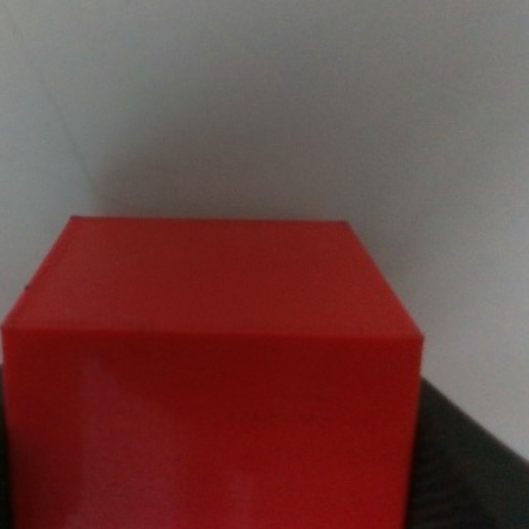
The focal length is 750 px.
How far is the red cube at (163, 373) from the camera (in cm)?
9.4
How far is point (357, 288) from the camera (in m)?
0.107
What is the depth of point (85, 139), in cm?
13.8
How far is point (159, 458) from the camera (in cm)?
9.7
